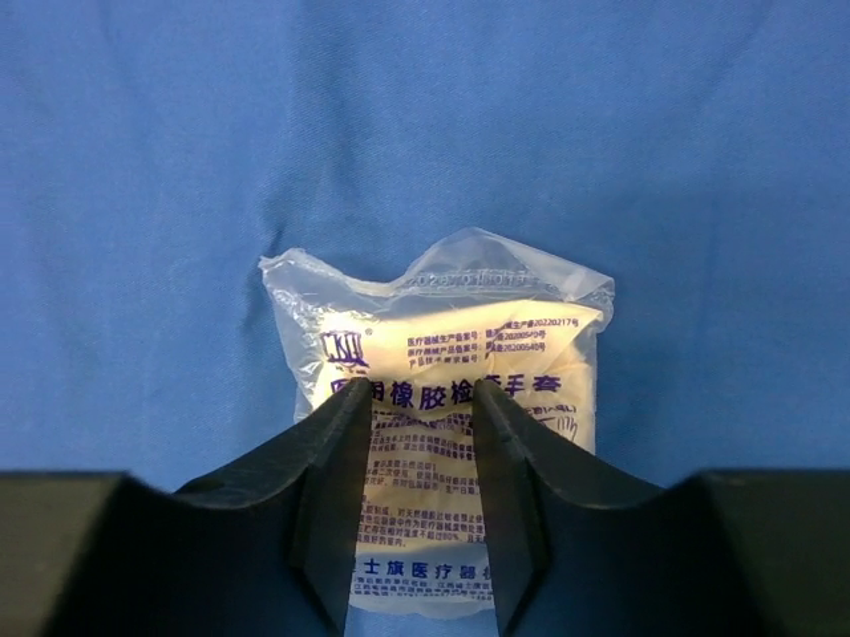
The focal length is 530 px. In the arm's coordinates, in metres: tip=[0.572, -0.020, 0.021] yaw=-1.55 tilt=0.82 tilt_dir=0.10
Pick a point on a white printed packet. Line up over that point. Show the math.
White printed packet: pixel (485, 305)
Where the gripper would land: (412, 382)
Gap right in the picture ~ 0.020 m
Gap up in the picture ~ 0.022 m
Picture right, in the arm's axes = (cos(yaw), sin(yaw)) = (cos(-1.55), sin(-1.55)) = (0.021, -1.000)
Picture up, in the arm's axes = (-sin(yaw), cos(yaw)) = (1.000, 0.021)
Move = gap right * picture right + gap up * picture up = 0.020 * (0.021, -1.000) + 0.022 * (1.000, 0.021) = (0.022, -0.020) m
Target = tip + move = (0.572, -0.020) + (0.022, -0.020) = (0.594, -0.040) m
Distance to move = sqrt(0.022**2 + (-0.020)**2) = 0.030 m
Lined up before moving (within 0.02 m)? 0.030 >= 0.02, so no
